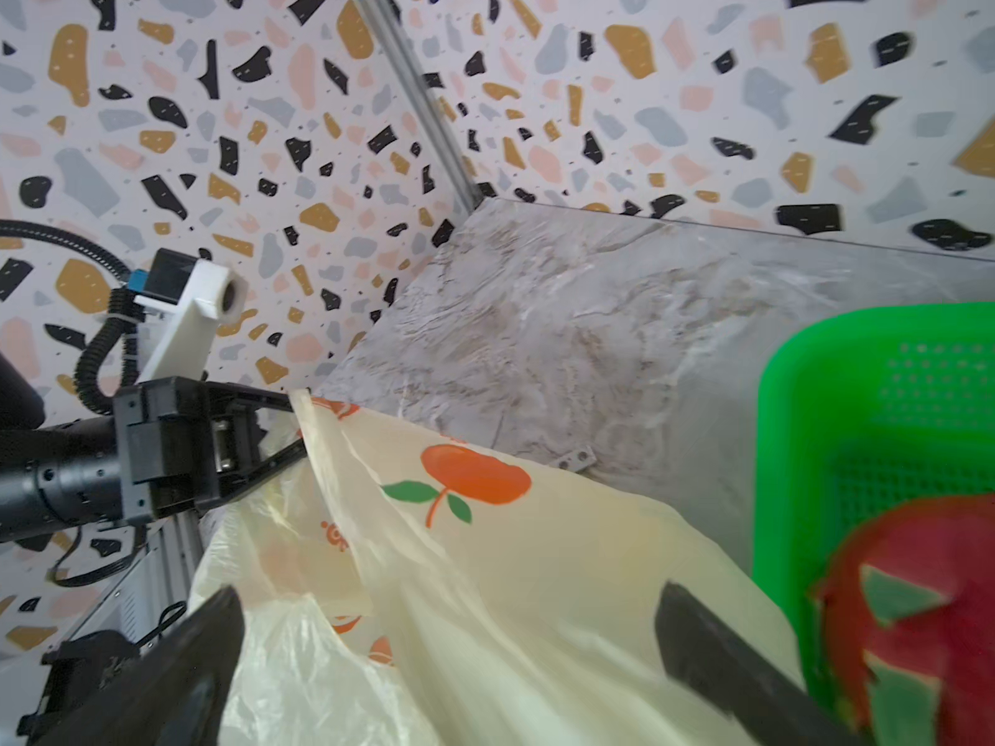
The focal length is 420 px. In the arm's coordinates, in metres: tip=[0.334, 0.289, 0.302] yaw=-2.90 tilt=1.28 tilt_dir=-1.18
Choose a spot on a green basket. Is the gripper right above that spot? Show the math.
Green basket: at (897, 400)
Going straight down, the gripper lands at: (644, 733)
Offset right in the picture ≈ 0.218 m
Offset up in the picture ≈ 0.146 m
Picture right, in the arm's axes = (cos(yaw), sin(yaw)) = (cos(-2.90), sin(-2.90)) = (-0.971, -0.239)
Picture up, in the arm's axes = (-sin(yaw), cos(yaw)) = (0.239, -0.971)
Move = offset right * picture right + offset up * picture up = 0.218 * (-0.971, -0.239) + 0.146 * (0.239, -0.971) = (-0.177, -0.194) m
New position = tip + move = (0.334, 0.289) + (-0.177, -0.194) = (0.157, 0.095) m
Distance to move = sqrt((-0.177)^2 + (-0.194)^2) = 0.263 m
Lined up (within 0.02 m)? 0.263 >= 0.02, so no
